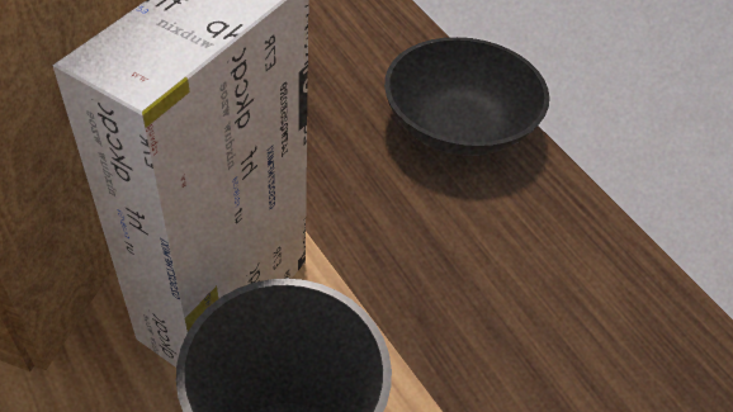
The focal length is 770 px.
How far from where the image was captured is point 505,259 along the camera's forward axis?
16.49 inches

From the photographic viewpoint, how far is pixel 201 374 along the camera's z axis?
0.293m

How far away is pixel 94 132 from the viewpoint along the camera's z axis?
0.829 feet

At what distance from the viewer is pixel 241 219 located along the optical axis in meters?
0.318

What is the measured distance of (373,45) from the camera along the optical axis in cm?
53.0

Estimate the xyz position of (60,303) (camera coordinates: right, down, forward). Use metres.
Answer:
(-0.143, 0.046, 0.351)

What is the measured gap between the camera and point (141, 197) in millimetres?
264

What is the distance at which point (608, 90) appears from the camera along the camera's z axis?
175.0 cm

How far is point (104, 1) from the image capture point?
318mm

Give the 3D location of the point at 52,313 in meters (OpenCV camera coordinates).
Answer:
(-0.145, 0.050, 0.347)

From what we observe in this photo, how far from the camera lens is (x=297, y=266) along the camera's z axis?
1.309ft

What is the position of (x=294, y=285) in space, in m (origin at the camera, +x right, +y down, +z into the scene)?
(-0.028, 0.031, 0.300)

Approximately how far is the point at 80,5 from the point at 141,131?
100 millimetres
